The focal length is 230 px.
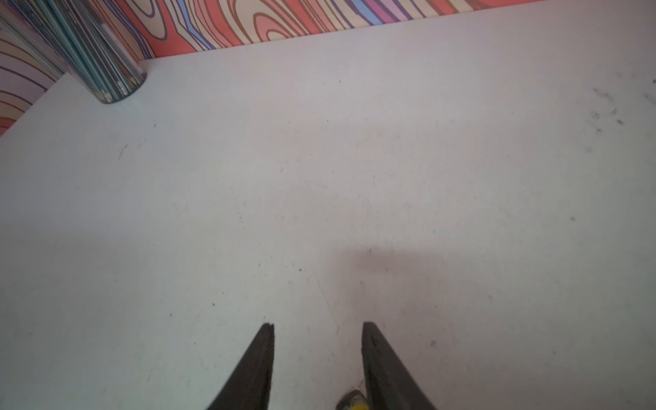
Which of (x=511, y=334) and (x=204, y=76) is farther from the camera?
(x=204, y=76)

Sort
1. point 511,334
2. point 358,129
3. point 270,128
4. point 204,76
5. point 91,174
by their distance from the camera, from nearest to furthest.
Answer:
point 511,334 → point 358,129 → point 270,128 → point 91,174 → point 204,76

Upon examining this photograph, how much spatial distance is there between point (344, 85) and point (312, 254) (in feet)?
0.635

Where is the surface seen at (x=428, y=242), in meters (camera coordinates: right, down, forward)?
(0.082, 0.026, 0.165)

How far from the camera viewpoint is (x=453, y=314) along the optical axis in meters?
0.141

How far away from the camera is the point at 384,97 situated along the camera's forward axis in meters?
0.245

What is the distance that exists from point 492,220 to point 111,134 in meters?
0.457

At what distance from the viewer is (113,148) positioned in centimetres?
30.7

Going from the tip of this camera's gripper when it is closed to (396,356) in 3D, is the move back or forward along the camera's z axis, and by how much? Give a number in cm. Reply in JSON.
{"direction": "back", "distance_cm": 2.2}

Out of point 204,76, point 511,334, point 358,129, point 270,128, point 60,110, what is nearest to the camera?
point 511,334

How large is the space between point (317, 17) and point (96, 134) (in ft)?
1.205

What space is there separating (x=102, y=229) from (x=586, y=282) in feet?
1.302

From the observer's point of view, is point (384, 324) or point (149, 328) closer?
point (384, 324)

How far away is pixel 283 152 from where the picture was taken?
9.33 inches

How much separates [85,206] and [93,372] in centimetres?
17.7

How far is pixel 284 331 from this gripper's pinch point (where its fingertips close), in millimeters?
72

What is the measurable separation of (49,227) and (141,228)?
0.430ft

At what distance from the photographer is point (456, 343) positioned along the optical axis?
0.134m

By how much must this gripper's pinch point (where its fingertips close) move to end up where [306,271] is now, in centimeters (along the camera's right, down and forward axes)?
(-0.5, -0.3, 7.8)

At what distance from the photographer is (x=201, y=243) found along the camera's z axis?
0.205 meters

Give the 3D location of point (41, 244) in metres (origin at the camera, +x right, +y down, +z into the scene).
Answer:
(-0.296, 0.040, 0.249)

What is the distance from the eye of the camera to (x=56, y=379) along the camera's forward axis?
0.174 m

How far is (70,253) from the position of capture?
0.765 ft

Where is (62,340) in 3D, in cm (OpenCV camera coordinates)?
(-20.8, 10.5, 18.9)

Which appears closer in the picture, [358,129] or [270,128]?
[358,129]

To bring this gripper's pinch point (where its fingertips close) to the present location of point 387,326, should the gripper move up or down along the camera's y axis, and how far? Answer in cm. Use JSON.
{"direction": "down", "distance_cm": 2.2}

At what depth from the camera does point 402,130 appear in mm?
218
